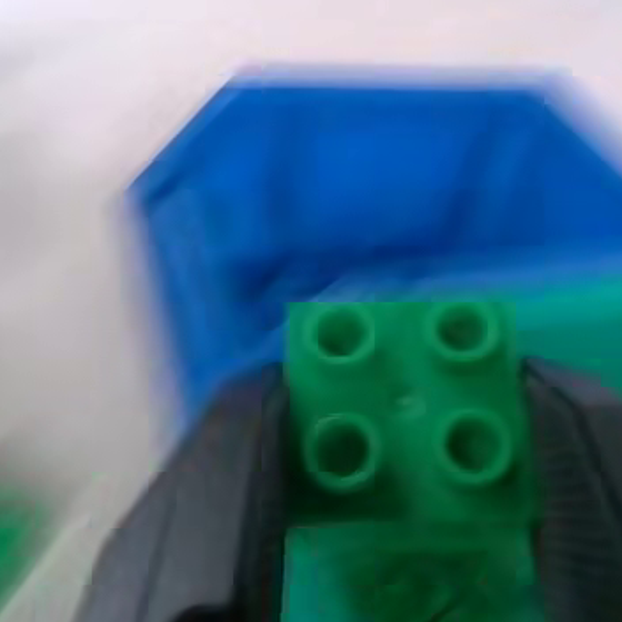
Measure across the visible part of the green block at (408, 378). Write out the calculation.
Physical size ≈ 2.8 cm
Edges: (407, 302), (411, 517)
Apparent size = √((411 - 407)² + (517 - 302)²) = 215 px
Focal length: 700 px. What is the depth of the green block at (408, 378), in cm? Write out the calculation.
Distance = focal length × physical size / apparent size = 700 × 2.8 / 215 = 9.1 cm
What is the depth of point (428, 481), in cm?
8.3
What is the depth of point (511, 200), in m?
0.32
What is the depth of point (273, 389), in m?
0.08
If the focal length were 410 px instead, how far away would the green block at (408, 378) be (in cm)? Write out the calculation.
Distance = focal length × physical size / apparent size = 410 × 2.8 / 215 = 5.3 cm
